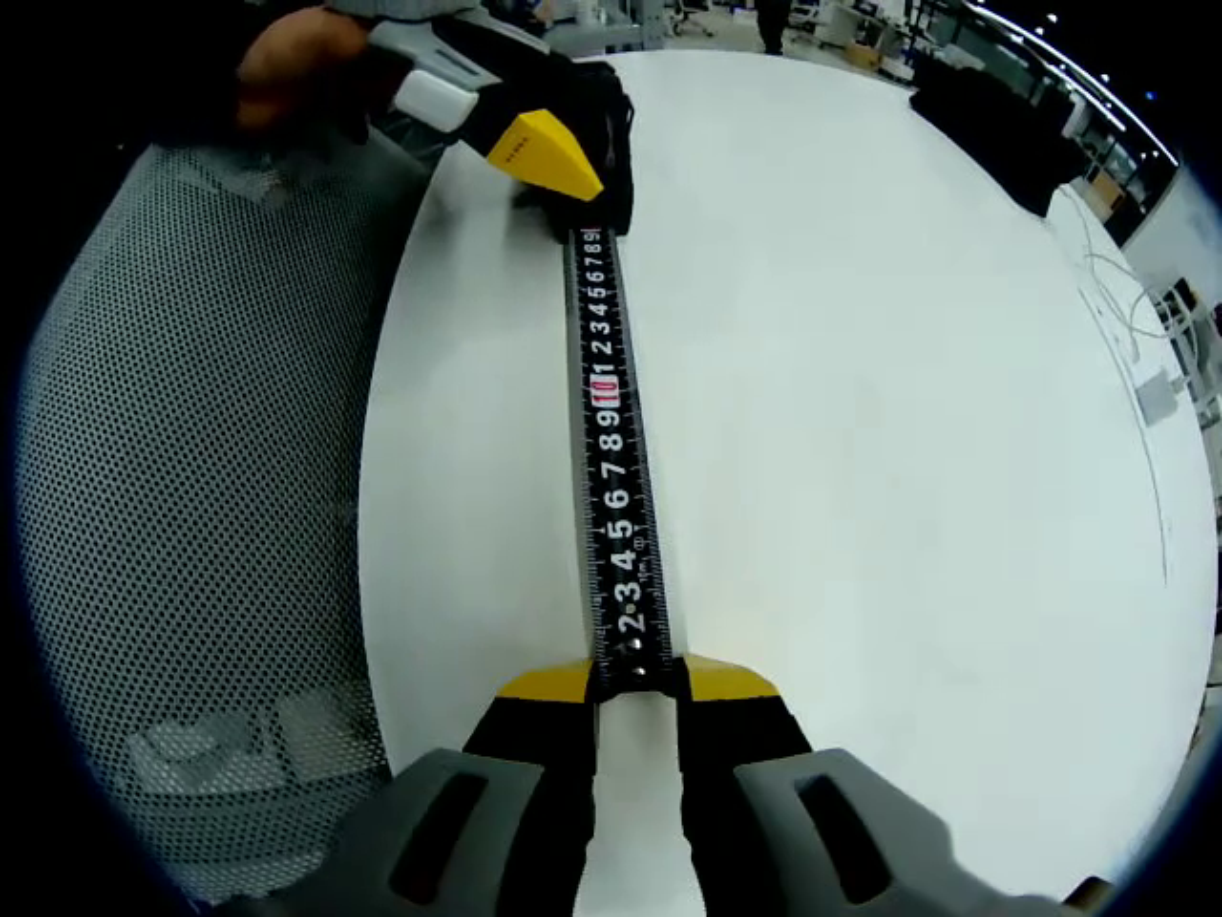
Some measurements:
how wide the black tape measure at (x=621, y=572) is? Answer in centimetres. 2.3
